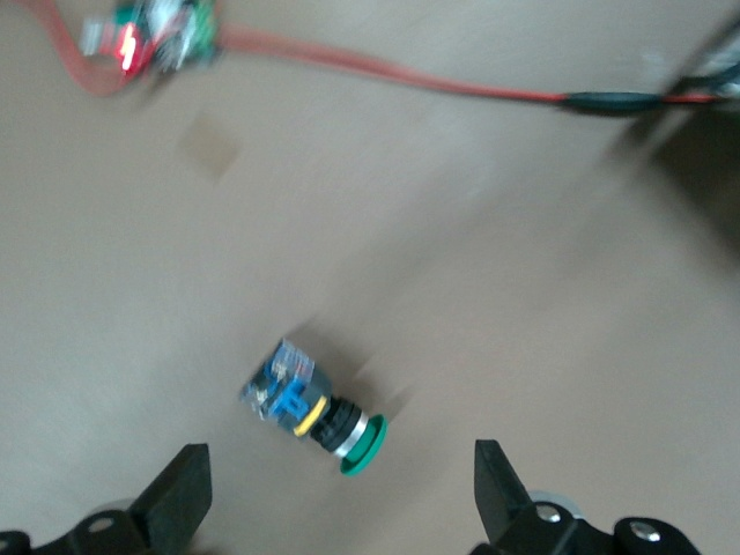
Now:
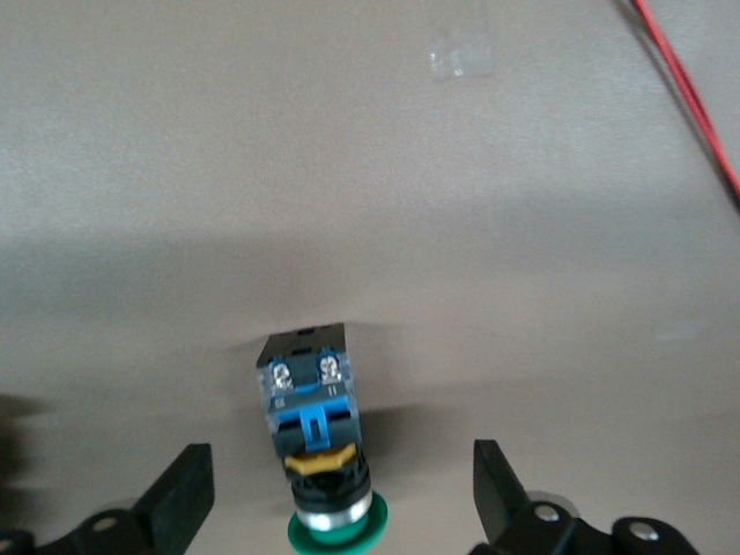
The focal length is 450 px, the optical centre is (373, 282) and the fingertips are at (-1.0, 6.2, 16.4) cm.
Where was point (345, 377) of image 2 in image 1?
[289, 367]
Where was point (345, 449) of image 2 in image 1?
[317, 403]
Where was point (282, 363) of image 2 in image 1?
[253, 387]
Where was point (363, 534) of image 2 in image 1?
[373, 440]
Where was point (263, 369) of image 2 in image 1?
[245, 397]
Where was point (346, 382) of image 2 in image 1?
[291, 369]
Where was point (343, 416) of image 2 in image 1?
[304, 386]
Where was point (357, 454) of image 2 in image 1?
[327, 402]
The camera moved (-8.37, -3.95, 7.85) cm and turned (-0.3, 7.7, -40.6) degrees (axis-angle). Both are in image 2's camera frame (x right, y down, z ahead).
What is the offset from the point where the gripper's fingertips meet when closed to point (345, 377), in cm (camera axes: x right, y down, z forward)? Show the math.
Same point in image 1: (289, 367)
Lens distortion: small
Corrected for the turn = (289, 367) rotated by (0.3, -7.7, 40.6) degrees = (193, 269)
Shift in x = 193 − 345 = -152 px
Pixels from centre = 193 − 373 = -180 px
Depth = (focal length × move right − pixels from centre × move ahead) ÷ shift = (450 × (-8.37) − (-180) × 7.85) ÷ (-152) = (-3766.5 − (-1413)) ÷ (-152) = -2353.5 ÷ (-152) = 15.5 cm
Right of the camera = (x − centre x) × depth ÷ focal length = (345 − 373) × 15.5 ÷ 450 = -1.0 cm
Down from the camera = (y − centre y) × depth ÷ focal length = (377 − 282) × 15.5 ÷ 450 = 3.3 cm
From the fingertips = (right, down, depth) − fingertips = (-1.0, 3.3, 15.5) − (-1.0, 6.2, 16.4) = (0.0, -2.9, -0.9) cm
If I closed now, would that point be between the fingertips? no
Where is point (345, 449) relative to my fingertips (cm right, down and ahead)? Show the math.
Same point in image 1: (317, 403)
Lens distortion: small
Corrected for the turn = (317, 403) rotated by (0.3, -7.7, 40.6) degrees = (191, 316)
Shift in x = 191 − 345 = -154 px
Pixels from centre = 191 − 373 = -182 px
Depth = (focal length × move right − pixels from centre × move ahead) ÷ shift = (450 × (-8.37) − (-182) × 7.85) ÷ (-154) = (-3766.5 − (-1428.7)) ÷ (-154) = -2337.8 ÷ (-154) = 15.2 cm
Right of the camera = (x − centre x) × depth ÷ focal length = (345 − 373) × 15.2 ÷ 450 = -0.9 cm
Down from the camera = (y − centre y) × depth ÷ focal length = (449 − 282) × 15.2 ÷ 450 = 5.6 cm
From the fingertips = (right, down, depth) − fingertips = (-0.9, 5.6, 15.2) − (-1.0, 6.2, 16.4) = (0.1, -0.6, -1.2) cm
If I closed now, would that point be between the fingertips? yes
